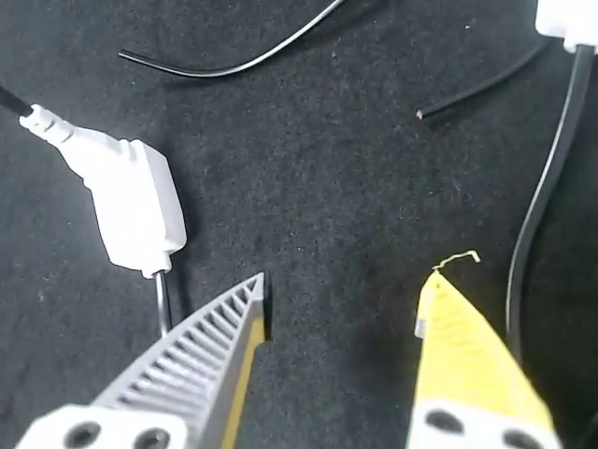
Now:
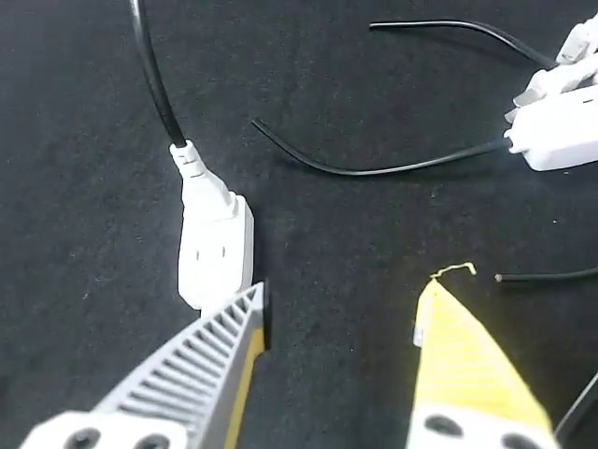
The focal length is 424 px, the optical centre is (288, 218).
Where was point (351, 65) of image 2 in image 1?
out of view
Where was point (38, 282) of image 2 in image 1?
out of view
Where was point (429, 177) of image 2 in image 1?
[324, 35]
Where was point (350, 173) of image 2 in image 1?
[244, 67]
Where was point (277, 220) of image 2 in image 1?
[189, 149]
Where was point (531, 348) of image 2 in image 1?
[474, 173]
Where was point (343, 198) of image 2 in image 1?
[245, 98]
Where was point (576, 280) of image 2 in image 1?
[506, 81]
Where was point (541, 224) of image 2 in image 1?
[454, 36]
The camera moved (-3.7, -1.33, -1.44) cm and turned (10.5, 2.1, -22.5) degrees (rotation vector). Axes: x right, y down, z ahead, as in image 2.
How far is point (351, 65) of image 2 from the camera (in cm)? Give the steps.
Same point in image 1: out of view, so can't triangulate
Depth ≈ 25.0 cm
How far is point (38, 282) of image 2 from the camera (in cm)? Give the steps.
Same point in image 1: out of view, so can't triangulate
Depth ≈ 21.3 cm
